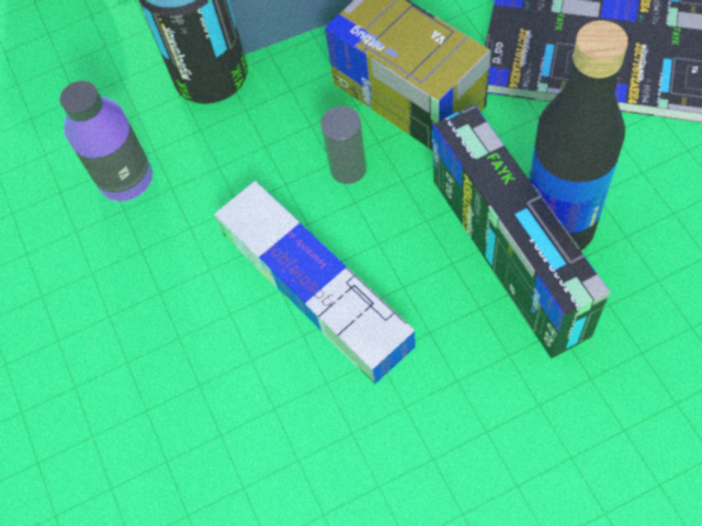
(1) How far back from the lens is the cylinder at (343, 144)?
Solution: about 74.8 cm
(2) how far apart the cylinder at (343, 144) and the box at (317, 282)
Solution: about 11.5 cm
(3) Does the spot at pixel (566, 249) sit beyond the 30 cm mark from the camera?
Solution: yes
(4) Given 200 cm, is the spot at pixel (439, 82) nearer the camera than that?
Solution: yes
(5) How far away from the viewer does the box at (317, 282) sit?
Solution: about 72.3 cm
(6) Let me know whether the bottle at (104, 143) is farther from the camera than 180 cm.
Solution: no
(7) Is the spot at pixel (647, 68) out past 100 cm from the camera?
Solution: no
(8) the depth at the spot at pixel (349, 439)?
Solution: about 70.3 cm
